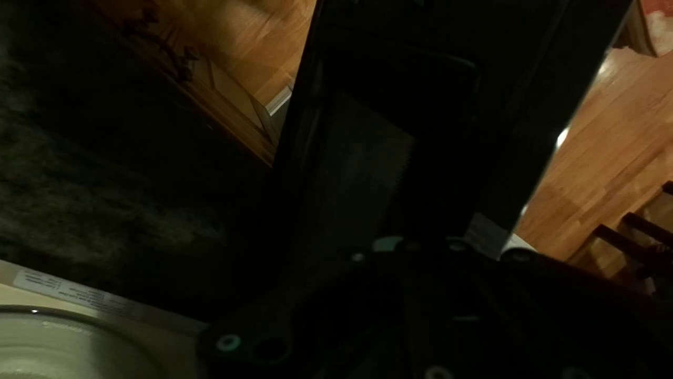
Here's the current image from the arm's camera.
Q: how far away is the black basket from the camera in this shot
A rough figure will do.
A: I don't see the black basket anywhere in the frame.
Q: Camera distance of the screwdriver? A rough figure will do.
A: I can't spot any screwdriver.
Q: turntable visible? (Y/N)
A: Y
